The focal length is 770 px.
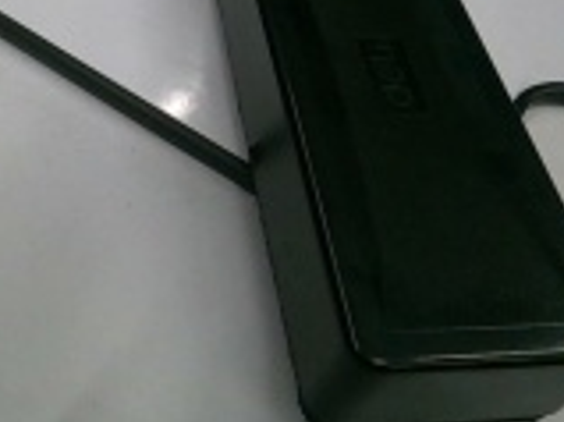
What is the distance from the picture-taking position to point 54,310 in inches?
5.81

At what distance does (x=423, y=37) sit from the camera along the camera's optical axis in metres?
0.167

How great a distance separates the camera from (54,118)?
172 mm

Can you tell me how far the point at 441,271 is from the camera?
0.435ft

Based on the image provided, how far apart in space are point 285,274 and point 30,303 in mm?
50

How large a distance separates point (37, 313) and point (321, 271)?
0.184 feet

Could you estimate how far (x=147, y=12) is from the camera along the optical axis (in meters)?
0.195

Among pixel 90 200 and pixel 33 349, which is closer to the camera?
pixel 33 349

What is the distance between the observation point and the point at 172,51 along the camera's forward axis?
0.622 feet

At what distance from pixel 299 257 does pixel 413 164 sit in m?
0.027

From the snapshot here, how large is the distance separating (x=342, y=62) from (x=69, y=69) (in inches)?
2.61

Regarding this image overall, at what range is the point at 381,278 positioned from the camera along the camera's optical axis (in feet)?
0.424

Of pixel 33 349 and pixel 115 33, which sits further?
pixel 115 33

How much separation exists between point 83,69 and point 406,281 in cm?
9.3

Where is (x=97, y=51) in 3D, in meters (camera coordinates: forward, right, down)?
(0.184, -0.046, -0.039)

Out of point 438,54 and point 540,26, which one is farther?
point 540,26

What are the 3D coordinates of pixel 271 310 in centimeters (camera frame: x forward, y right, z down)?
(15.9, -0.3, 2.0)

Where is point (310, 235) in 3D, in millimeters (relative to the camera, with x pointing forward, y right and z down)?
(136, 4, 4)

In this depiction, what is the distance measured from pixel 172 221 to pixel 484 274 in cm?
6.5

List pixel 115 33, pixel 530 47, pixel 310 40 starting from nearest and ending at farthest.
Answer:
pixel 310 40 < pixel 115 33 < pixel 530 47

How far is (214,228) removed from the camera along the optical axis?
0.545 ft

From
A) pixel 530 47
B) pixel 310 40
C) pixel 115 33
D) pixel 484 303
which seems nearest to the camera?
pixel 484 303

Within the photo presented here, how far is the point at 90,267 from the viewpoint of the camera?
15.4 centimetres
